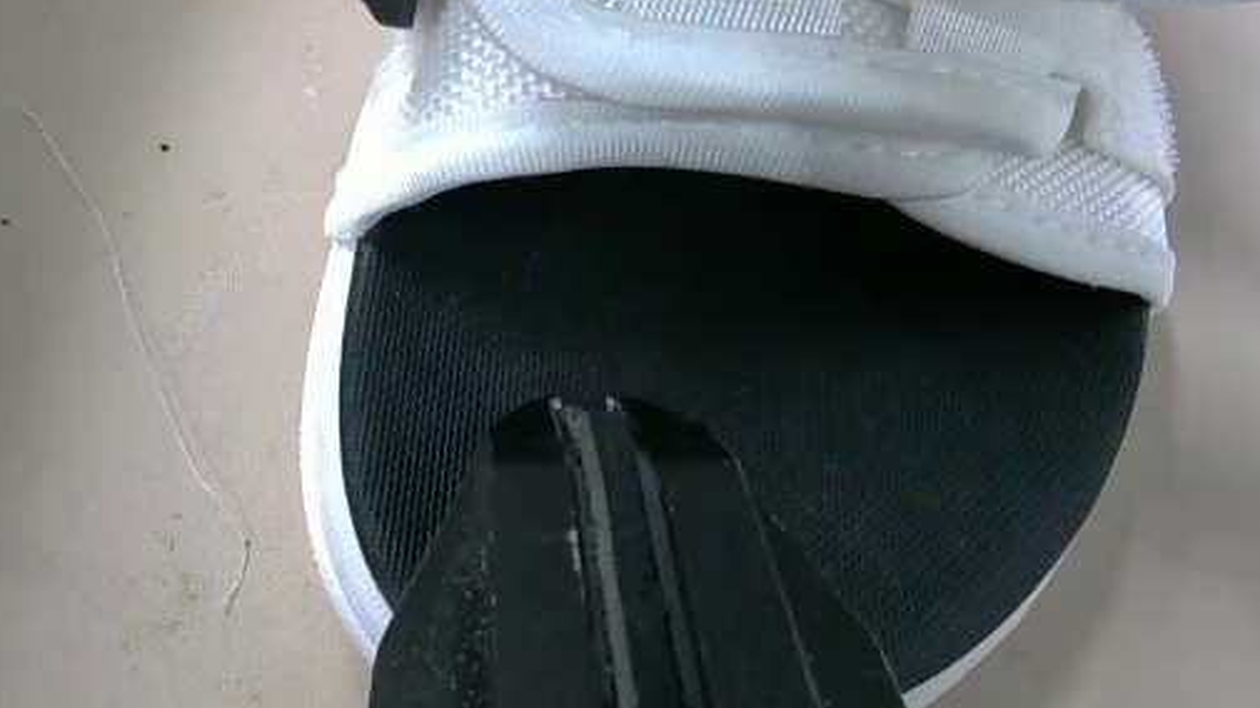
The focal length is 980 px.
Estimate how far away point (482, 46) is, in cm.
9.5
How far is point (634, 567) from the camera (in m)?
0.06
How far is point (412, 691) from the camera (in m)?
0.06
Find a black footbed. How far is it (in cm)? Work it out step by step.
Pixel: (919, 400)
Endpoints: (342, 355), (1103, 478)
Apparent size = sqrt((1103 - 342)**2 + (478 - 355)**2) = 771 px
True size ~ 8.8 cm
Distance = focal length * true size / apparent size = 980 * 8.8 / 771 = 11.2 cm
